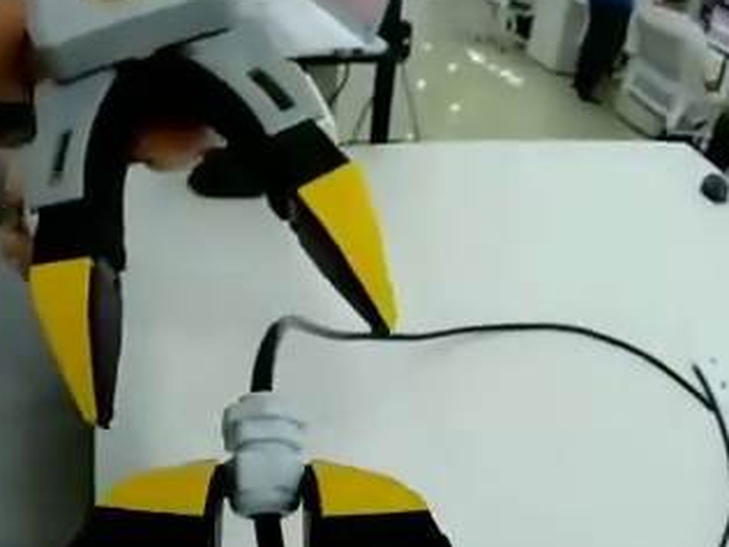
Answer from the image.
Q1. Depth of the gland at (268, 451) from the viewer (cm)? Digits only.
A1. 11.2

Q2. How far away does pixel (414, 388) sit from the point where this was shot (cm)? Digits only.
A2. 39.1

Q3. Is it pixel (84, 178) or pixel (476, 301) that's farther from the camera?
A3. pixel (476, 301)

Q4. Which is closer to the camera if you compare pixel (245, 497) and pixel (51, 536)?
A4. pixel (245, 497)

Q5. What's the range from the camera to pixel (434, 81) (cm)? Digits only.
A5. 315.8

Q6. Can you tell how far pixel (183, 432) is from the camera (cm)? Digits only.
A6. 32.3

